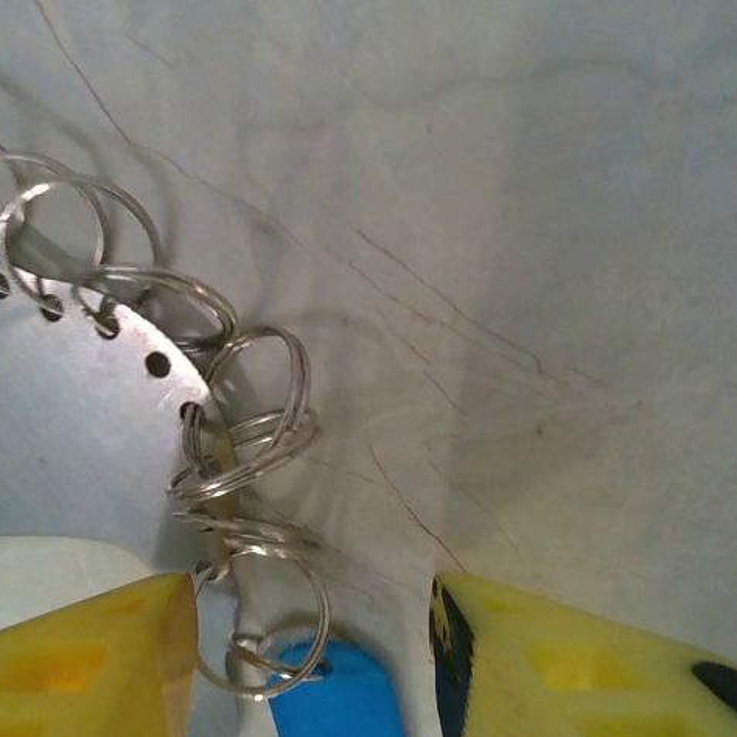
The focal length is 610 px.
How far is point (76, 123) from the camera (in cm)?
9.0
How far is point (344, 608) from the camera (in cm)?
10.2
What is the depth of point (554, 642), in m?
0.070
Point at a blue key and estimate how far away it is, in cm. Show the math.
Position in the image: (349, 708)
Edges: (283, 693), (394, 693)
Span in the image = 394 − 283 = 111 px
Physical span ≈ 1.9 cm
Depth = focal length × physical span / span in the image = 610 × 1.9 / 111 = 10.4 cm
